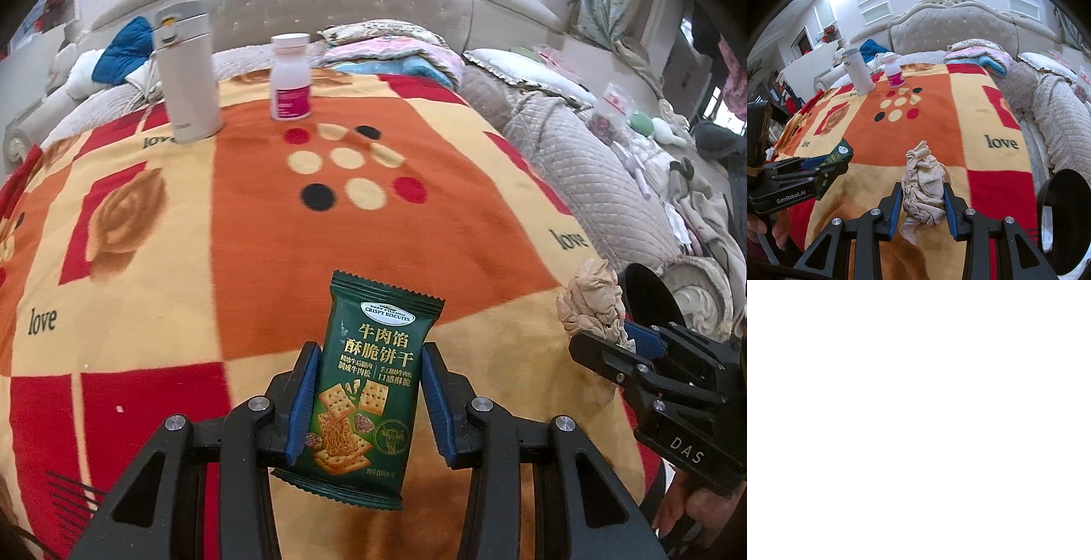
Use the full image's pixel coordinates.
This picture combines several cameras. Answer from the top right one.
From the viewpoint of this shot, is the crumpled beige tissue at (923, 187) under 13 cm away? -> Yep.
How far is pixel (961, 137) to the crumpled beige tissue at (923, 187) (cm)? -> About 12.1 cm.
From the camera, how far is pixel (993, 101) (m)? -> About 0.239 m.
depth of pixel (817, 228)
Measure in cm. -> About 14.2 cm.
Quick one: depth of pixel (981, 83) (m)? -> About 0.293 m.
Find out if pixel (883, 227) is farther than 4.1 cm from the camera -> Yep.
